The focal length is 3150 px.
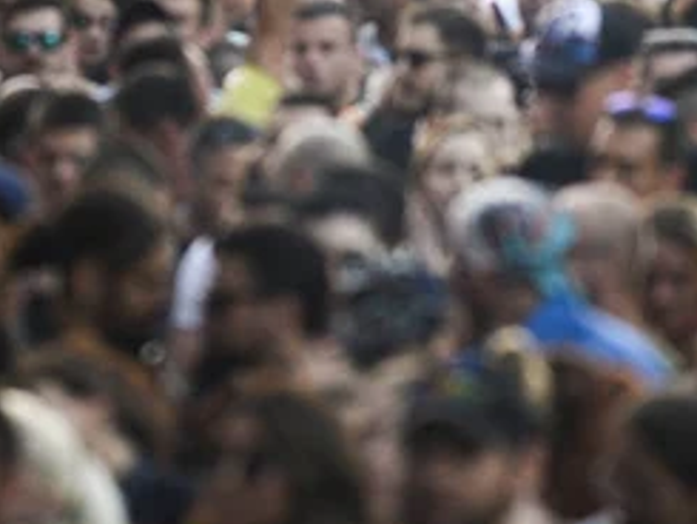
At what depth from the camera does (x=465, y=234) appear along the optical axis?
707cm

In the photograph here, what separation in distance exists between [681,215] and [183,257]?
132 cm

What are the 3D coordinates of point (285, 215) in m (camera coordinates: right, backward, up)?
(-0.14, -7.07, 0.11)

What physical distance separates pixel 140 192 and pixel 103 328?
1.34 ft

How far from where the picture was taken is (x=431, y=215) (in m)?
8.14

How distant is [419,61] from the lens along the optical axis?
31.0 feet

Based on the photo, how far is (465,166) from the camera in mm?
8147

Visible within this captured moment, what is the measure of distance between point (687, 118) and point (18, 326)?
2335mm

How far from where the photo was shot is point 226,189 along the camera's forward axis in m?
8.39

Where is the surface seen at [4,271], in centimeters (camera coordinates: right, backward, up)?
(-83, -765, -2)

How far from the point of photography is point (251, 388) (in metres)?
5.91

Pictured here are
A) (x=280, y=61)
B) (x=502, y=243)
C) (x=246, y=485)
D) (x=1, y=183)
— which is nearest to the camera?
(x=246, y=485)

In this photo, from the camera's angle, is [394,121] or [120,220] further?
[394,121]

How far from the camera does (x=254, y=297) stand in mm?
6639

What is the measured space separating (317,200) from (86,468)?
4.40 ft

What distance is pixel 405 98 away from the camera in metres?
9.53

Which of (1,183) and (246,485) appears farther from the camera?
(1,183)

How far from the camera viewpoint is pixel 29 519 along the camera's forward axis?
594 centimetres

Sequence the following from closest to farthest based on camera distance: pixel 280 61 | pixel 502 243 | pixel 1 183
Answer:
pixel 502 243 → pixel 1 183 → pixel 280 61

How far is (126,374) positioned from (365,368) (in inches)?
20.1

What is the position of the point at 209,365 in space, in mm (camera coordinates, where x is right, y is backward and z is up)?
(-297, -6745, -221)

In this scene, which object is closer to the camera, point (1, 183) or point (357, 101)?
point (1, 183)

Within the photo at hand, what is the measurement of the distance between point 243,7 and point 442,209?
3694 millimetres
